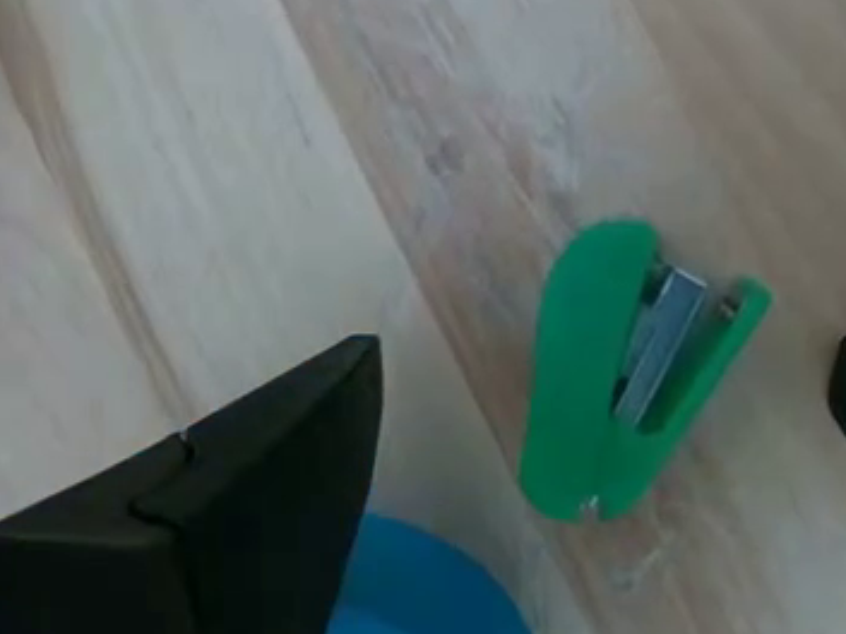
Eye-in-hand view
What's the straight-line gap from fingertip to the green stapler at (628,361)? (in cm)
1.2 centimeters
